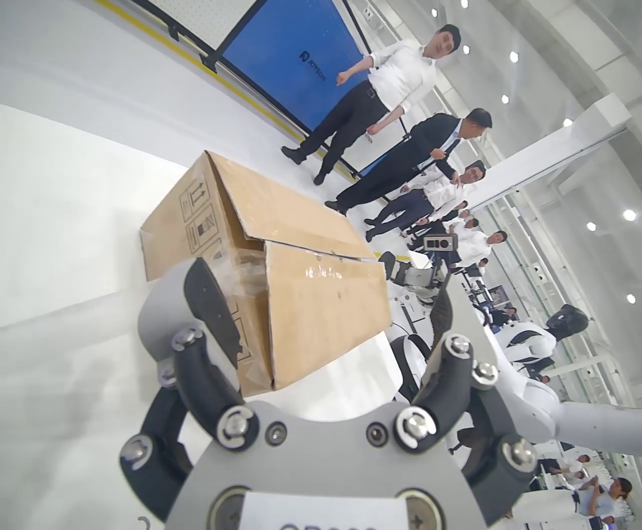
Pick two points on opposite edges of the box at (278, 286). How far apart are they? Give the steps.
True span ≈ 25.6 cm
Edges: (185, 174), (337, 357)
Span in pixels = √((337 - 185)² + (357 - 174)²) = 238 px
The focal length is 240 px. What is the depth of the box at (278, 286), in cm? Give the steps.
Depth = focal length · true span / span in pixels = 240 · 25.6 / 238 = 25.8 cm
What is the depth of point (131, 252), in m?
0.29
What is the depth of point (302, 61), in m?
2.12
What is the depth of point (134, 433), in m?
0.22
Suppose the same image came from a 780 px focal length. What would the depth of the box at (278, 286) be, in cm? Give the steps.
Depth = focal length · true span / span in pixels = 780 · 25.6 / 238 = 83.9 cm
